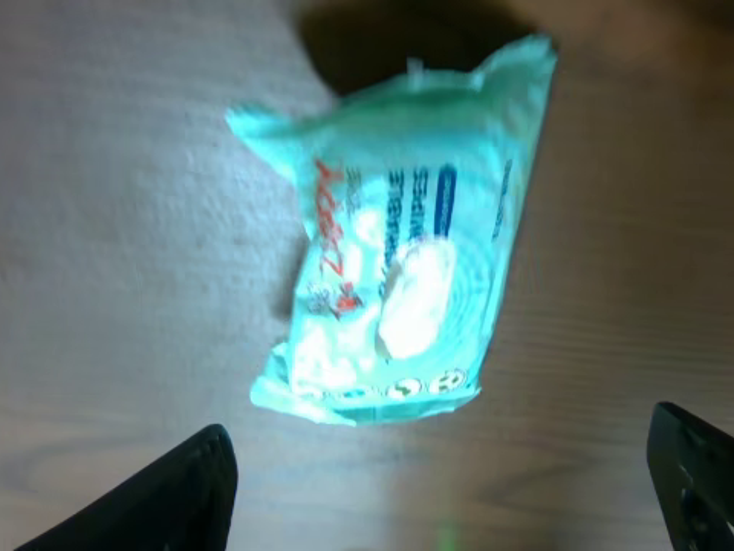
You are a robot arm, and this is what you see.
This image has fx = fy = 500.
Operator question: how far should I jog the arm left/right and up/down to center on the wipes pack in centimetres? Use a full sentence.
In the plane perpendicular to the gripper's axis, the tool must move to align with the wipes pack by 0.4 centimetres left and 4.6 centimetres up.
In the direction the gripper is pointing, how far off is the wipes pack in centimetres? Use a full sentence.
Along the tool axis, the wipes pack sits beyond the tool tip by 3.9 centimetres.
